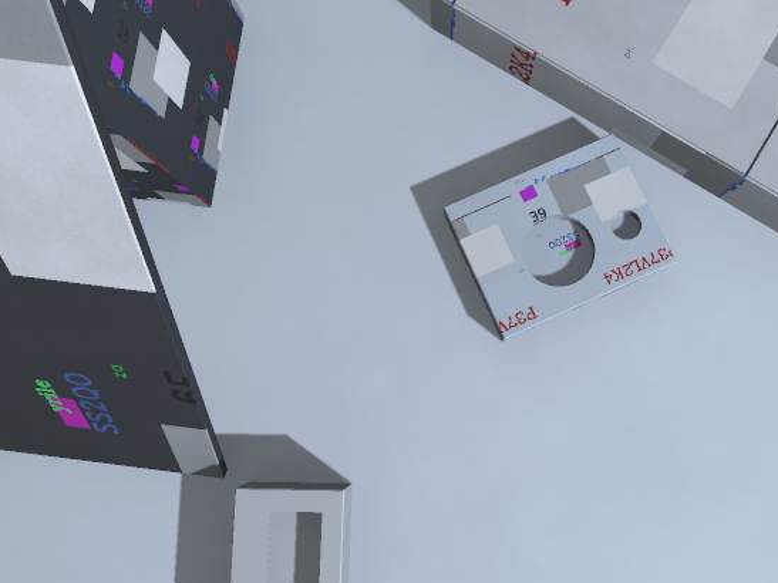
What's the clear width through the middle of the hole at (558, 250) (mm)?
31
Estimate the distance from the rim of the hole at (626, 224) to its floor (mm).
5
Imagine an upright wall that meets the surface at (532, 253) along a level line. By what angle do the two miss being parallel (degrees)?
90
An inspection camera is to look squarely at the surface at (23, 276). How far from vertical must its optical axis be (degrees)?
58
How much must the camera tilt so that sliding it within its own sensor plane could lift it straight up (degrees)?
80
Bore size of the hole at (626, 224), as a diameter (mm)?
13
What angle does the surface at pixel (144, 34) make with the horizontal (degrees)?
90
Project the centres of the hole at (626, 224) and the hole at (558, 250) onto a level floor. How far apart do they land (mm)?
31
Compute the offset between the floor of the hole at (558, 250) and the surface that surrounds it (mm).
6
